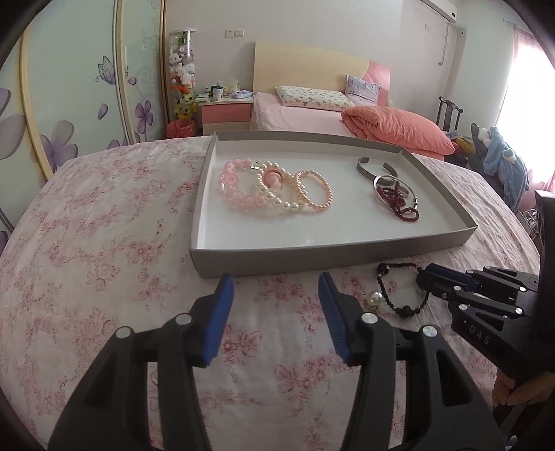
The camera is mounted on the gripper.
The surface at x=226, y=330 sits 13 cm from the camera.
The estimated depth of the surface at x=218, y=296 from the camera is 9 cm.
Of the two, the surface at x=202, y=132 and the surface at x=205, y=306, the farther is the surface at x=202, y=132.
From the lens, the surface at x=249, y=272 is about 15 cm away.
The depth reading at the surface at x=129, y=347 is 6 cm.
